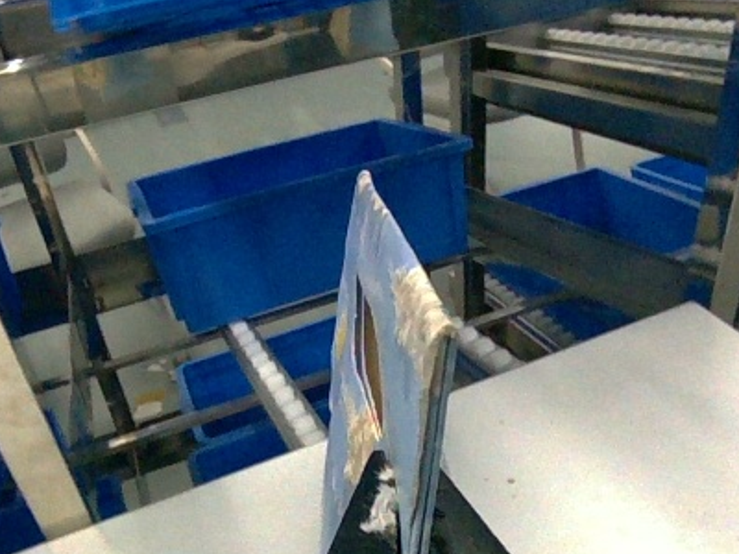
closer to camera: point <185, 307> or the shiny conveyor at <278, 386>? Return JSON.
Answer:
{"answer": "shiny conveyor at <278, 386>"}
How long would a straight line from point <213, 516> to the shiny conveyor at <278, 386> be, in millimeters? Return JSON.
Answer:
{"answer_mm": 260}
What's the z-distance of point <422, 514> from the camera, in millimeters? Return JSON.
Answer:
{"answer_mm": 78}
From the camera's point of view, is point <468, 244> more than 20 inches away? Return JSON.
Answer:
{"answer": true}
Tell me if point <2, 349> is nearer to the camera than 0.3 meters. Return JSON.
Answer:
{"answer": false}
